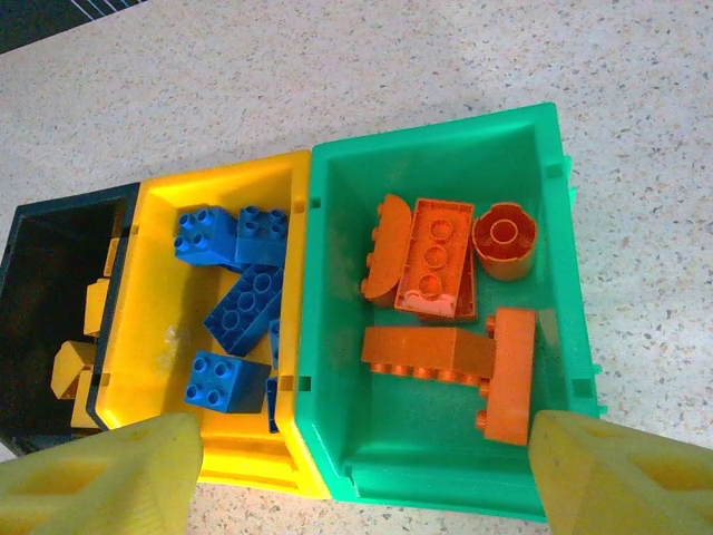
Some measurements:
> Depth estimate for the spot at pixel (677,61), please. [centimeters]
25.4 cm
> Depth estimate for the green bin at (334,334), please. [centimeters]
21.4 cm
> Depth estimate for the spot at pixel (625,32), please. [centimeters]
27.1 cm
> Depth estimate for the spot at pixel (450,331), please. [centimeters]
19.8 cm
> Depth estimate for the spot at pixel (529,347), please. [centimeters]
20.9 cm
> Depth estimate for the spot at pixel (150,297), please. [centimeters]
26.2 cm
